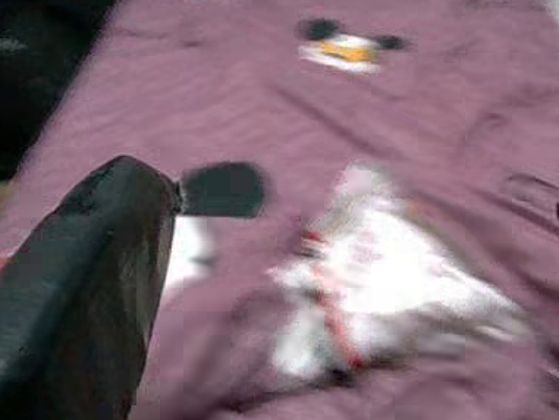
[request] Please report how much more distance separates the camera from the spot at 530,28 than from the spot at 410,331.
[reply] 31.4 cm
[request] Between the spot at 459,82 and the spot at 327,250, what's closest to the camera?
[reply] The spot at 327,250
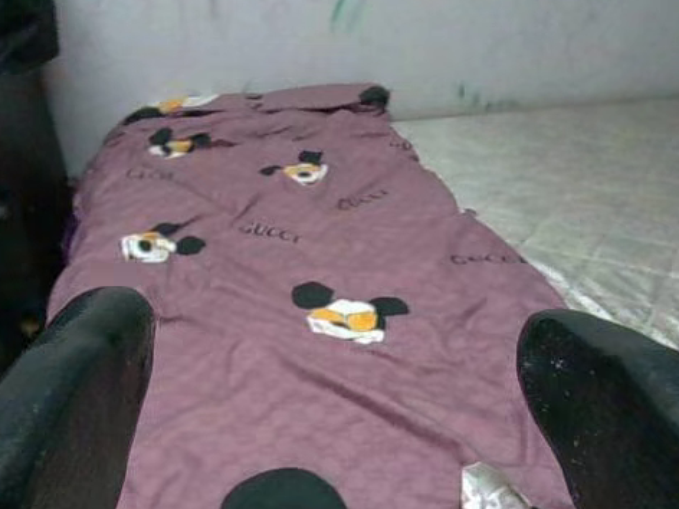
[request] Please report how much more distance separates the camera from the spot at 235,105 than from the spot at 19,137.
[reply] 23.5 cm
[request] Between the spot at 350,16 and the spot at 404,325, what's closest to the camera?
[reply] The spot at 404,325
